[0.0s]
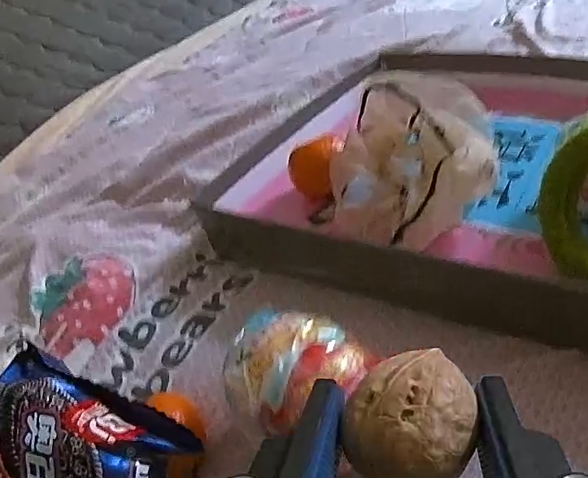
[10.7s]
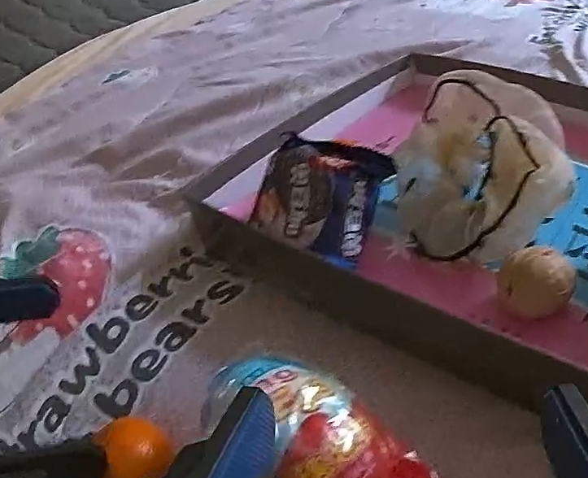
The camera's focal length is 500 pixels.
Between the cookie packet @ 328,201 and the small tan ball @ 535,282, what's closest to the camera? the small tan ball
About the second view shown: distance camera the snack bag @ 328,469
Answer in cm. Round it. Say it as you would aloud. twelve centimetres
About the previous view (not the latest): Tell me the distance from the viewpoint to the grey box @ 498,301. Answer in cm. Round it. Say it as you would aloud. eighteen centimetres
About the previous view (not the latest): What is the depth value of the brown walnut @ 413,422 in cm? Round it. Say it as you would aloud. ten centimetres
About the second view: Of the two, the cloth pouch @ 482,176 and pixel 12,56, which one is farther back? pixel 12,56
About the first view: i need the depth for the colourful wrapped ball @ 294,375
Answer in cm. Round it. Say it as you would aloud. fifteen centimetres
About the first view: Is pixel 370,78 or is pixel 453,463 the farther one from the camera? pixel 370,78
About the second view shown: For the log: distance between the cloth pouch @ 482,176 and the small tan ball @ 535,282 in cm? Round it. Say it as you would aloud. seven centimetres
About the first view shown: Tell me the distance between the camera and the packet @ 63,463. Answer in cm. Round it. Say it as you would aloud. eleven centimetres
